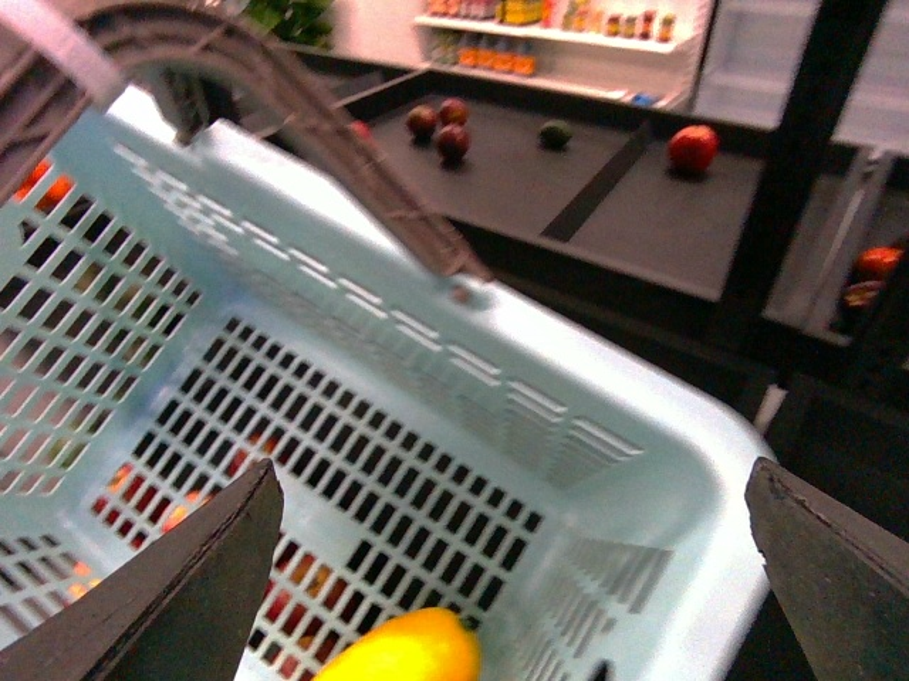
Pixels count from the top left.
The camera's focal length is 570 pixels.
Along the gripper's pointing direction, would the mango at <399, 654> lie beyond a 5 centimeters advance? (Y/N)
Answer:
Y.
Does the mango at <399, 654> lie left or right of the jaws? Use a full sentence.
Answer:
With respect to the fingers, the mango at <399, 654> is located on the left.
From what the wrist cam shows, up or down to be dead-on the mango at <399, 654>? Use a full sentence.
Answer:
To point straight at the mango at <399, 654>, the robot's hand shifts in its camera picture down.
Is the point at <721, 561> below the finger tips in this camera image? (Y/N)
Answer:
Y.
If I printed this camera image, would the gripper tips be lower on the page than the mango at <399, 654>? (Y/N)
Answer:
N.
